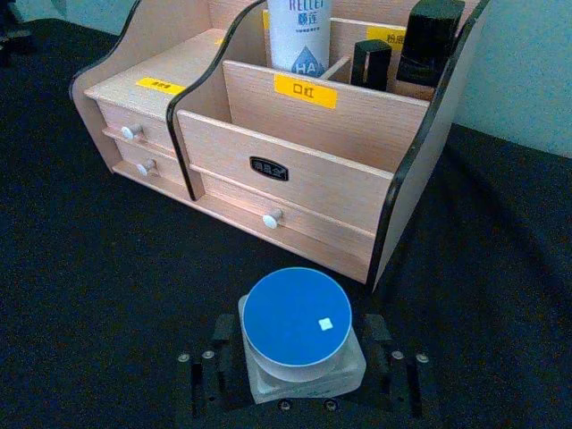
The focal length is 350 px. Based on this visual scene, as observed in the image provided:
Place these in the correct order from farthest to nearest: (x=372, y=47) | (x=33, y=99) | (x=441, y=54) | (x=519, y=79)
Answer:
(x=33, y=99)
(x=519, y=79)
(x=372, y=47)
(x=441, y=54)

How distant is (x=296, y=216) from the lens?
10.16 inches

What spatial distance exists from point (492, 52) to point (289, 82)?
0.711 ft

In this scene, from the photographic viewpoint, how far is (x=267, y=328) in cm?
14.1

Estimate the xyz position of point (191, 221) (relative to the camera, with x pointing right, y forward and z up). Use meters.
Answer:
(-0.078, 0.299, -0.006)

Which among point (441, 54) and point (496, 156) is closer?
point (441, 54)

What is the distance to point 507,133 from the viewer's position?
0.365 m

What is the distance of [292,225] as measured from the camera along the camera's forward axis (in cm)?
26.9

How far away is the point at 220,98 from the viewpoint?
283mm

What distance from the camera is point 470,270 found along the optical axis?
247 millimetres

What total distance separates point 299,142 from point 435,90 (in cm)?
10.8

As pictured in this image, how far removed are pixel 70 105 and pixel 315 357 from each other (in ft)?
1.580

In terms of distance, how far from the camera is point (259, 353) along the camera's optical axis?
137 mm

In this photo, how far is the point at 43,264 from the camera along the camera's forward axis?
27.5 cm

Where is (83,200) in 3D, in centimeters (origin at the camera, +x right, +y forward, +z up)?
(-18.6, 32.5, 1.3)

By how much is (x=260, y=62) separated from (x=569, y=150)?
31.1 cm

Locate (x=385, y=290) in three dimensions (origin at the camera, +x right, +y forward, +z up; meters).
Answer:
(0.070, 0.242, -0.052)

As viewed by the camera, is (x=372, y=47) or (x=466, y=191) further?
(x=466, y=191)

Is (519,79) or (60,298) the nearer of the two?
(60,298)

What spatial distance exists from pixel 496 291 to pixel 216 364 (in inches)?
7.70

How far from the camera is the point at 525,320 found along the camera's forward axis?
0.219 meters

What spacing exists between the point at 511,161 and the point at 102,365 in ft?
1.211

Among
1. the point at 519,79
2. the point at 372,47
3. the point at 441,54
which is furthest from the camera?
the point at 519,79
